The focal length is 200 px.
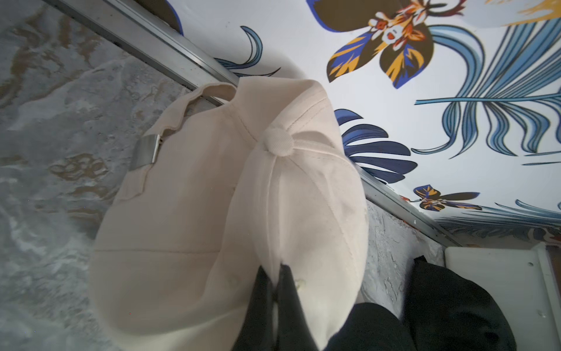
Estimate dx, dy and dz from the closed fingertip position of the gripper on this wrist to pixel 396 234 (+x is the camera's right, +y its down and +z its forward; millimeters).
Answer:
(197, 53, 225)

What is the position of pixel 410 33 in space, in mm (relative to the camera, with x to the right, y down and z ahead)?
(99, -91, 143)

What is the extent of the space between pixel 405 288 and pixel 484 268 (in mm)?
182

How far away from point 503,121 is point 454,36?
11.4 cm

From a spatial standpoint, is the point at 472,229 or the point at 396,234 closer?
the point at 396,234

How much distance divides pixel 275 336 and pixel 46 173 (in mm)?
150

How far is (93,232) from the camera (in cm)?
11.9

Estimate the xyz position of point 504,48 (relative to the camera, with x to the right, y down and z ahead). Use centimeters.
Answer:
(15.9, -7.6, 13.6)

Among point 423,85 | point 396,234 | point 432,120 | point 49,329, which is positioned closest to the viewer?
point 49,329

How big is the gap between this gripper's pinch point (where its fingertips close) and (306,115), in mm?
83

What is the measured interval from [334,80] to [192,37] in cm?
14.3

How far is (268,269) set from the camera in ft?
0.258

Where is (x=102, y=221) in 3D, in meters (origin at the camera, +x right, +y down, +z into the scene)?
(-0.109, 0.032, 0.123)

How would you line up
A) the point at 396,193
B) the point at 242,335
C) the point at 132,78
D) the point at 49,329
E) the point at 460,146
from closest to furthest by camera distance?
the point at 242,335
the point at 49,329
the point at 132,78
the point at 460,146
the point at 396,193

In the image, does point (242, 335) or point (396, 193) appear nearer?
point (242, 335)

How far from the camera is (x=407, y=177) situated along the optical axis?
322mm

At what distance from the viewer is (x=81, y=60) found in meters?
0.132

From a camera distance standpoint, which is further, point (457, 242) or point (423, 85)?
point (457, 242)

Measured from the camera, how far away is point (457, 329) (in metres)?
0.247

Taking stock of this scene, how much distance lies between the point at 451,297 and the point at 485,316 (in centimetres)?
3.3

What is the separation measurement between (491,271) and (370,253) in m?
0.268

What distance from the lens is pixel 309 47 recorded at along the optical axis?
0.170 metres

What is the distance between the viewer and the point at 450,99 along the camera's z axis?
0.595 feet

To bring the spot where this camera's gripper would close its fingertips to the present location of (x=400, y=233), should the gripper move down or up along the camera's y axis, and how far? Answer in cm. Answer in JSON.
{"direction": "down", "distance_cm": 5.4}

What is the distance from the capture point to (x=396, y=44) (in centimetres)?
15.3

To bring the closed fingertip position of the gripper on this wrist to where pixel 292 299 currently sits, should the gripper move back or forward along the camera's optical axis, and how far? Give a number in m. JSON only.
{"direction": "back", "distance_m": 0.026}

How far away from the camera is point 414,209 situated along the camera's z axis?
408 mm
